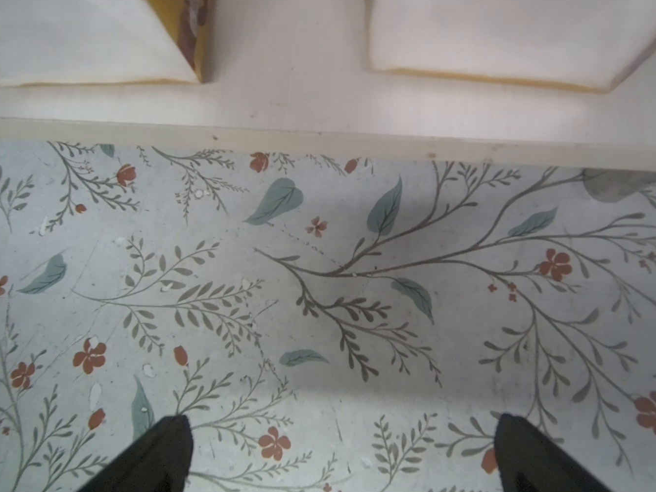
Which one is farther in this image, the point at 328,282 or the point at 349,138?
the point at 328,282

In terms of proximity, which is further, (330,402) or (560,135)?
(330,402)

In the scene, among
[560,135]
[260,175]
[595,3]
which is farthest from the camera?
[260,175]

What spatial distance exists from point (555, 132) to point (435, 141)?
0.041 m

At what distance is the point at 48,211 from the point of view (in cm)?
19.8

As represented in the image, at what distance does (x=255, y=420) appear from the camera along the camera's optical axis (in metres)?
0.164

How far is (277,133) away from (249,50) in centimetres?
3.4

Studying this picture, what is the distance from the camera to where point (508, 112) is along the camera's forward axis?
11.6cm

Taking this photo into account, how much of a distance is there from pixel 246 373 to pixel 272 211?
81 millimetres

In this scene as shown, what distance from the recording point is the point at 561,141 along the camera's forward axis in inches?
4.41

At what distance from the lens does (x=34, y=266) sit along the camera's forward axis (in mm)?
192

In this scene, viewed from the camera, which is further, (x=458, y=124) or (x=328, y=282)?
(x=328, y=282)

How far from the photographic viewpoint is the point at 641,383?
5.97 inches

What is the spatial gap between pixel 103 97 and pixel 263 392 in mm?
138

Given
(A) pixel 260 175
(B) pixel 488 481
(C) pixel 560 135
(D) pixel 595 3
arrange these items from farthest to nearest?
1. (A) pixel 260 175
2. (B) pixel 488 481
3. (C) pixel 560 135
4. (D) pixel 595 3

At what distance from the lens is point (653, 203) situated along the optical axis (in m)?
0.169

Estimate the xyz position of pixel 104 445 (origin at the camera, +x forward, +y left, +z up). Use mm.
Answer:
(168, 112, -93)

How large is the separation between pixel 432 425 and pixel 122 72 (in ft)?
0.618

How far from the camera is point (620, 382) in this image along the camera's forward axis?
0.153 metres

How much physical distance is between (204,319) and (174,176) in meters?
0.080

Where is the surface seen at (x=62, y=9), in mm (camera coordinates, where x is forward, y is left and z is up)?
(97, 75, 62)

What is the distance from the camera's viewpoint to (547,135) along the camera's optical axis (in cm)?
11.3

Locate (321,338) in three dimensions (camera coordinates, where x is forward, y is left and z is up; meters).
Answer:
(0.170, 0.003, -0.045)
